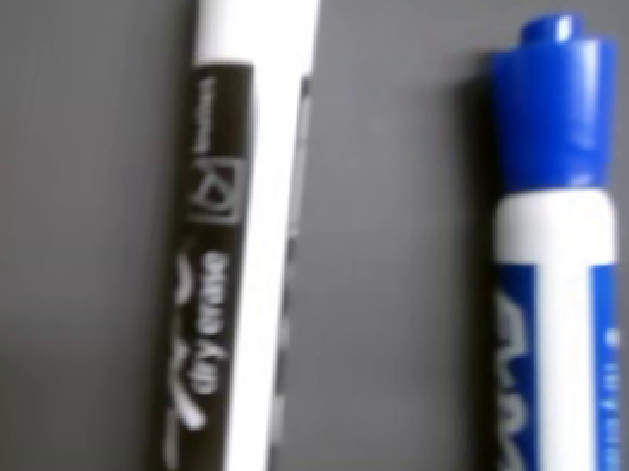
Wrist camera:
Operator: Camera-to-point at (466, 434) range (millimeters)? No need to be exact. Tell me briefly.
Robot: Roughly 113 millimeters from the viewpoint.
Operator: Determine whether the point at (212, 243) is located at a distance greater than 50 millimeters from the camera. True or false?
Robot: true
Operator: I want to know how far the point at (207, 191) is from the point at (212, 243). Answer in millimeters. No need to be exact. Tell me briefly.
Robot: Roughly 8 millimeters in a straight line.
